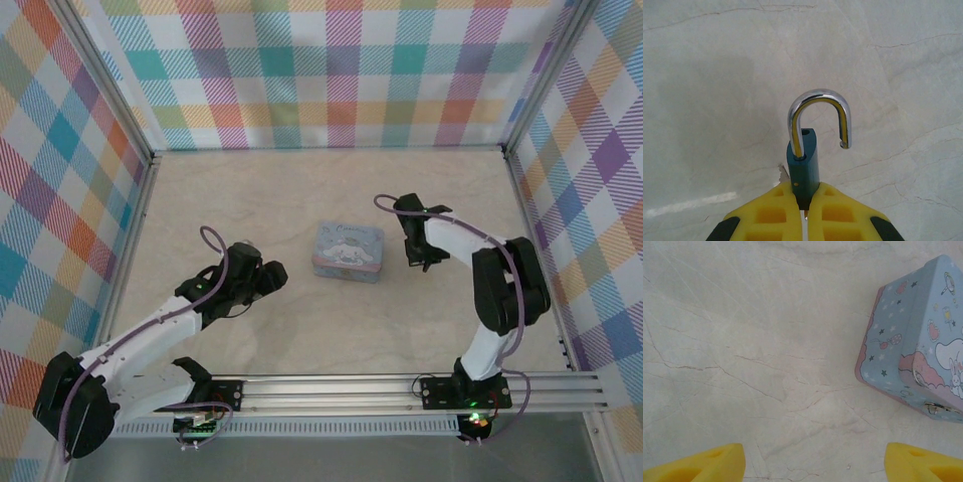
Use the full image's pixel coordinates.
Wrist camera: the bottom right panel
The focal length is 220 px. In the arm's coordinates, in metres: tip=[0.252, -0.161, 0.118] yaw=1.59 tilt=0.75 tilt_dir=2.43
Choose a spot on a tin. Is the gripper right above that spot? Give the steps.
Tin: at (925, 339)
Where the gripper would land: (750, 423)
Error right in the picture ~ 0.121 m
Error up in the picture ~ 0.069 m
Picture right, in the arm's axes = (cos(yaw), sin(yaw)) = (cos(1.59), sin(1.59)) = (-0.019, 1.000)
Picture up, in the arm's axes = (-sin(yaw), cos(yaw)) = (-1.000, -0.019)
Move = error right * picture right + error up * picture up = 0.121 * (-0.019, 1.000) + 0.069 * (-1.000, -0.019) = (-0.071, 0.120) m
Goal = tip + move = (0.252, -0.161) + (-0.071, 0.120) = (0.181, -0.041) m
Distance to move = sqrt((-0.071)**2 + 0.120**2) = 0.139 m
Lined up (within 0.02 m)? 0.139 >= 0.02, so no
